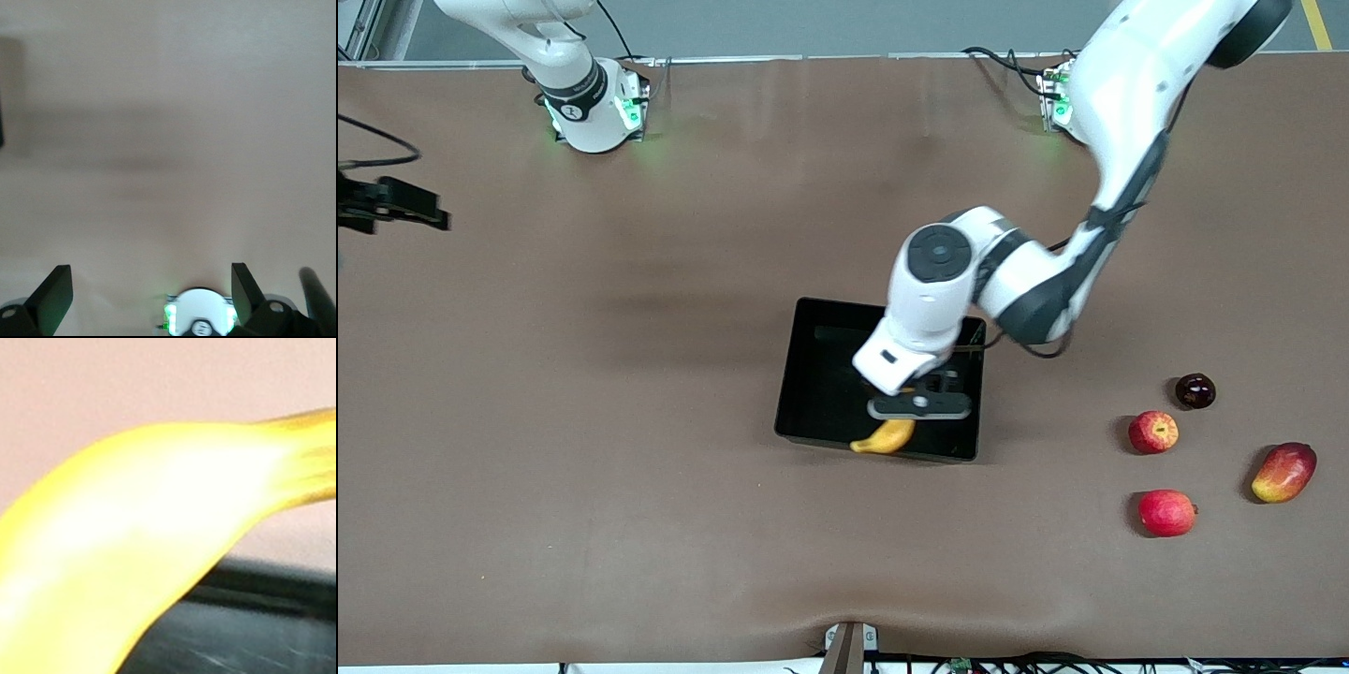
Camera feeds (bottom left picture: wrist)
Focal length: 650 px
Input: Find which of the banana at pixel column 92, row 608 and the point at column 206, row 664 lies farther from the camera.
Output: the point at column 206, row 664
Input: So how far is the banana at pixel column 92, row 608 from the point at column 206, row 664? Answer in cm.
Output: 20.4 cm
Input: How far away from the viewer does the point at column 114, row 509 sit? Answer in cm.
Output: 11.9 cm
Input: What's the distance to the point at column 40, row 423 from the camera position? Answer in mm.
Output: 309 mm
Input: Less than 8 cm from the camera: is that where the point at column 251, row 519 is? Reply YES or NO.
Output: NO
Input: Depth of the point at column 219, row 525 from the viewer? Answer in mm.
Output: 126 mm
